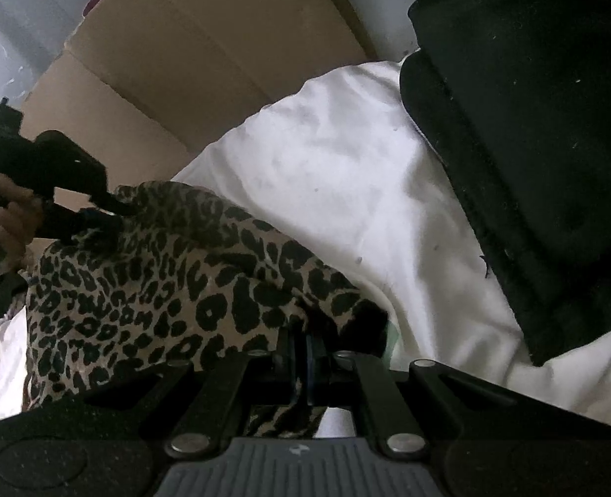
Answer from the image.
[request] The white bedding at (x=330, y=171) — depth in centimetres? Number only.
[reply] 24.5
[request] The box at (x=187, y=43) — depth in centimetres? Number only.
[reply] 30.4
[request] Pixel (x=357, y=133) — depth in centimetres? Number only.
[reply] 24.7
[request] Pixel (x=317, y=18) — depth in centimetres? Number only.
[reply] 28.7
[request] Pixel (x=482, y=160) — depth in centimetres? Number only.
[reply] 16.2
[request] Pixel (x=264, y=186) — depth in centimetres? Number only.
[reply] 28.1
